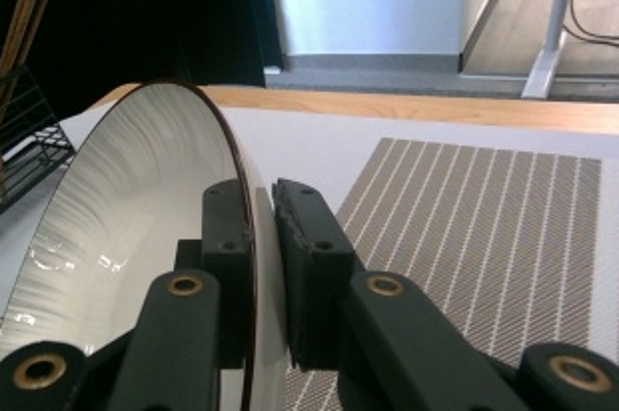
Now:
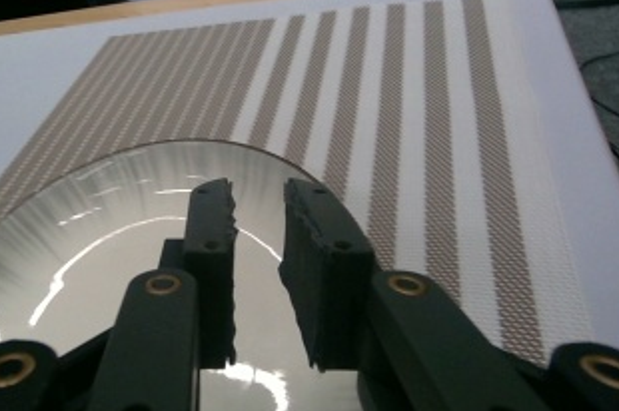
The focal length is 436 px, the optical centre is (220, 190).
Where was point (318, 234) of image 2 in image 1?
on the gripper
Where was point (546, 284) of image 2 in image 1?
out of view
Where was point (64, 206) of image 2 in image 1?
hidden
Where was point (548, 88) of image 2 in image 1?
out of view
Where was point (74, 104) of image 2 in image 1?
[363, 210]
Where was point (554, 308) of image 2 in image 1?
out of view
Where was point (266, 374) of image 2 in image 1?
out of view
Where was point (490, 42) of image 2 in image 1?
out of view
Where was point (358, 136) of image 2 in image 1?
out of view
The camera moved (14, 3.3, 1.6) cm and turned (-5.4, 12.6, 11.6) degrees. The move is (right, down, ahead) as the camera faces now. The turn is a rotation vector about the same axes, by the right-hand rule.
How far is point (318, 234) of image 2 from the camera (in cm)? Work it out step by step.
Same point in image 1: it moves with the camera, so can't triangulate
Depth by eye ≈ 8.3 cm
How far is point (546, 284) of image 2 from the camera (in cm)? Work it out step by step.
Same point in image 1: out of view, so can't triangulate
Depth by eye ≈ 15.2 cm
